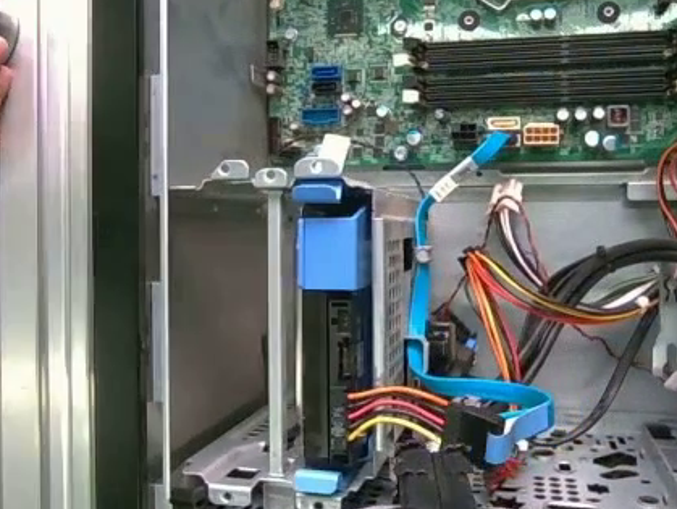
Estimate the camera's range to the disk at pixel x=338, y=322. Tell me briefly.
The depth is 23.9 centimetres.
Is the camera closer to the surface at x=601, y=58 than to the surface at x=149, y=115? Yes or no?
No
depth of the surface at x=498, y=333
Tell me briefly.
Around 30.0 centimetres.
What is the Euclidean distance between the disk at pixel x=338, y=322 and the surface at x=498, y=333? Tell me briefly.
It's about 9.8 centimetres.
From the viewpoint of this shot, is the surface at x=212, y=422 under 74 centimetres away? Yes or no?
Yes
